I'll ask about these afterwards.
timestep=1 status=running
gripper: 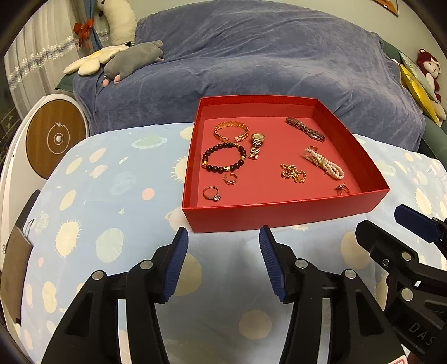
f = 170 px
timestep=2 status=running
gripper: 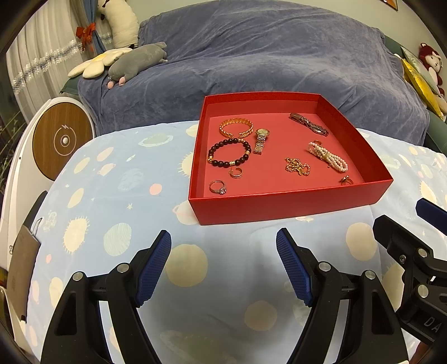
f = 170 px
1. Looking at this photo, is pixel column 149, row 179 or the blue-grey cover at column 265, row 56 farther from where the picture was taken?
The blue-grey cover at column 265, row 56.
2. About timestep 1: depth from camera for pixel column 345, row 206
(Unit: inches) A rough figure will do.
Approx. 6 inches.
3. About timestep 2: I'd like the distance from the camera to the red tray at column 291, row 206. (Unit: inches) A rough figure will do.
Approx. 6 inches.
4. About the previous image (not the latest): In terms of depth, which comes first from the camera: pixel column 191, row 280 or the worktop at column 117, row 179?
Pixel column 191, row 280.
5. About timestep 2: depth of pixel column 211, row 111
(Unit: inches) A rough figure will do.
Approx. 13 inches.
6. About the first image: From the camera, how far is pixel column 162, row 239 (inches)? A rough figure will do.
Approx. 7 inches.
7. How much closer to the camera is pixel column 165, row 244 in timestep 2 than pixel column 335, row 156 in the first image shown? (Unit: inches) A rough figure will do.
6 inches.
